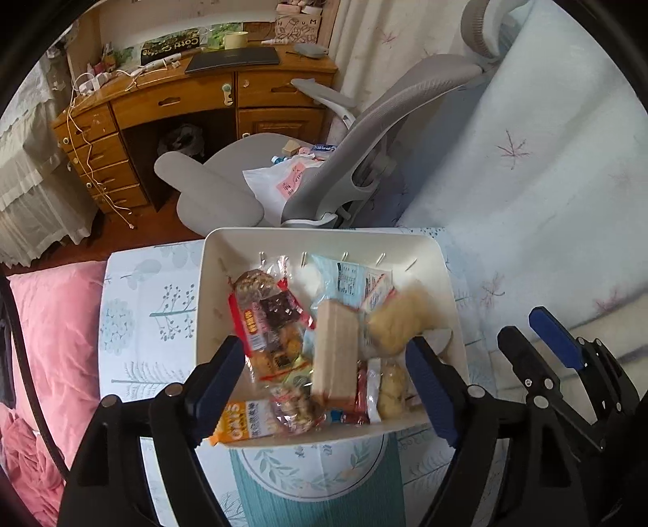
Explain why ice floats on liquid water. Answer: Ice is less dense than liquid water because its molecules are held in a more open structure.
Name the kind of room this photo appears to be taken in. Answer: A bedroom with a desk
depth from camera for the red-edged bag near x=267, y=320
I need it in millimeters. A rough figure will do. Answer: 280
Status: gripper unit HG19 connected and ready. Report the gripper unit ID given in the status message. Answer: HG19
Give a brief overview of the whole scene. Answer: A white bin full of packaged items sits on a light, leaf-patterned surface between two dark gripper arms. Behind it are a grey office chair and a wooden desk with drawers, with pink fabric on the left and pale curtains on the right.
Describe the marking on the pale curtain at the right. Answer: It has scattered reddish, leaf-like or star-shaped motifs on a pale background.
